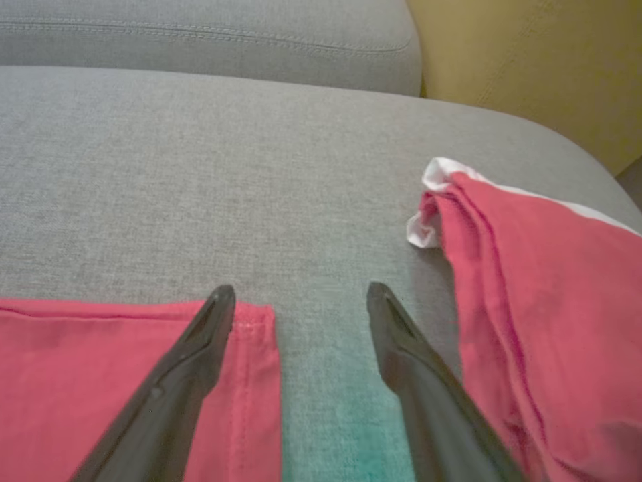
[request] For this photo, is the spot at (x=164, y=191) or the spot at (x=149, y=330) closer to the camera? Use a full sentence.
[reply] In the comparison between the spot at (x=164, y=191) and the spot at (x=149, y=330), the closer to the camera is the spot at (x=149, y=330).
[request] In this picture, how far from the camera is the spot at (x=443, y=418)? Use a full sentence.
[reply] In this image, the depth of the spot at (x=443, y=418) is roughly 0.07 m.
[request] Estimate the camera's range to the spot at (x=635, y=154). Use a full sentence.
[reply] The spot at (x=635, y=154) lies at roughly 0.46 m from the camera.
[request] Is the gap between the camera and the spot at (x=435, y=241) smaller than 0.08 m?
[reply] no
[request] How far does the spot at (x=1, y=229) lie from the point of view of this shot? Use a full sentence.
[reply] The photo places the spot at (x=1, y=229) at a depth of 0.13 m.
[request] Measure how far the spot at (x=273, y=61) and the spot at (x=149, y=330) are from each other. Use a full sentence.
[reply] The vector from the spot at (x=273, y=61) to the spot at (x=149, y=330) has a length of 0.33 m.
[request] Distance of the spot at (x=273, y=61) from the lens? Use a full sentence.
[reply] In this image, the depth of the spot at (x=273, y=61) is roughly 0.35 m.
